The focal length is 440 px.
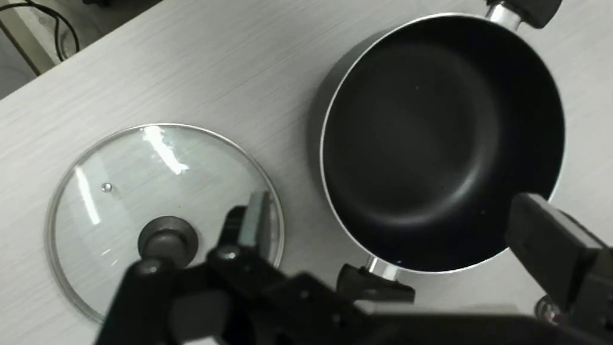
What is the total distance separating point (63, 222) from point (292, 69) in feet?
0.966

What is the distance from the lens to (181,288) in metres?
0.107

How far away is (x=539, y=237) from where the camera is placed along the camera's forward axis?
142 millimetres

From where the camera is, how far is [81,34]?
127.2 centimetres

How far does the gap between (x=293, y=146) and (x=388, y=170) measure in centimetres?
11.2

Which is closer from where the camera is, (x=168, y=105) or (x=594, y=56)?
(x=168, y=105)

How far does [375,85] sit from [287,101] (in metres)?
0.098

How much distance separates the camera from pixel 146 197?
1.561 feet

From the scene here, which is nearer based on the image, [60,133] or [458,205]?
[60,133]

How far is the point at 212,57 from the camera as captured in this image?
1.503ft

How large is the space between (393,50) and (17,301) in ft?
1.606

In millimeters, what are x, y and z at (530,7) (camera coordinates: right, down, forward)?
(198, -146, 382)

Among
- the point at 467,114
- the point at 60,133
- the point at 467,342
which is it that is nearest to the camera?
the point at 467,342

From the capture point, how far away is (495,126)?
0.487m

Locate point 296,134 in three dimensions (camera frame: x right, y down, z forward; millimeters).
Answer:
(-11, -43, 490)

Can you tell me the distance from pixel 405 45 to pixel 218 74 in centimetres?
20.3

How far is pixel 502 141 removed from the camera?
48.4 cm

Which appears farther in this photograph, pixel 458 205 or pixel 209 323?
pixel 458 205

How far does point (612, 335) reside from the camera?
3.29 inches

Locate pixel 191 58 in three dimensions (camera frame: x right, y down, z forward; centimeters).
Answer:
(-12.1, -11.9, 45.5)

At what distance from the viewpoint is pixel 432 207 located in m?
0.514

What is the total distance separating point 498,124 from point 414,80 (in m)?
0.104

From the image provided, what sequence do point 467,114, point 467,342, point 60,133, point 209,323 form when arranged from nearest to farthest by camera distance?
point 467,342 → point 209,323 → point 60,133 → point 467,114
